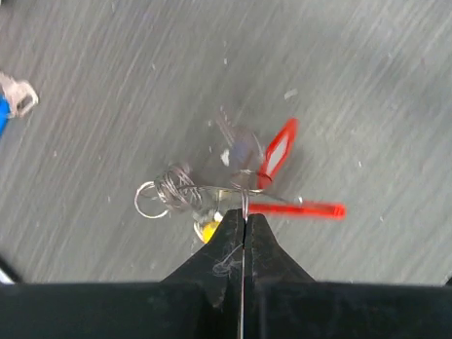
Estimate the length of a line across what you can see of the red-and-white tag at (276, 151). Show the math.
Actual span: about 5.5 cm
Edge pixels: (258, 186), (295, 119)
Span in pixels = sqrt((295 - 258)^2 + (186 - 119)^2) = 77 px
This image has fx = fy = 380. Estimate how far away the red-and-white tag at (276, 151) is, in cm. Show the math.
Depth = focal length * actual span / span in pixels = 380 * 5.5 / 77 = 27.1 cm
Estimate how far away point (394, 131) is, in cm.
26.5
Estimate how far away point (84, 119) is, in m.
0.281
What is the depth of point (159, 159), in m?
0.283
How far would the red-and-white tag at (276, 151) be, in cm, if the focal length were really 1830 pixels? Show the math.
Depth = focal length * actual span / span in pixels = 1830 * 5.5 / 77 = 130.7 cm
